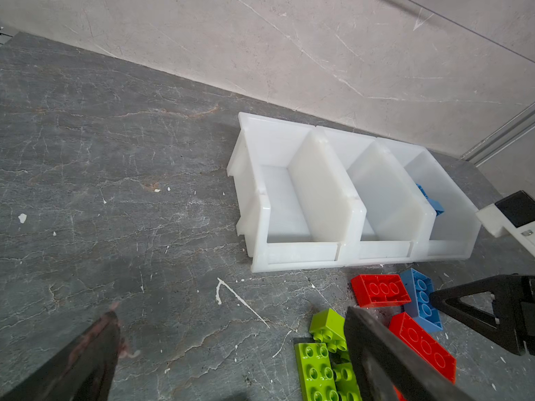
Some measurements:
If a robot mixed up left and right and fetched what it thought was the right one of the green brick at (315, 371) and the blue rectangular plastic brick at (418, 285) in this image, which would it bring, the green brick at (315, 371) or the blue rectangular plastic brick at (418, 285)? The green brick
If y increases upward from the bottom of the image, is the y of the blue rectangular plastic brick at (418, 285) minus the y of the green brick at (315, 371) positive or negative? Positive
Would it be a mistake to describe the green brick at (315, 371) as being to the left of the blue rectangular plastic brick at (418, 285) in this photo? No
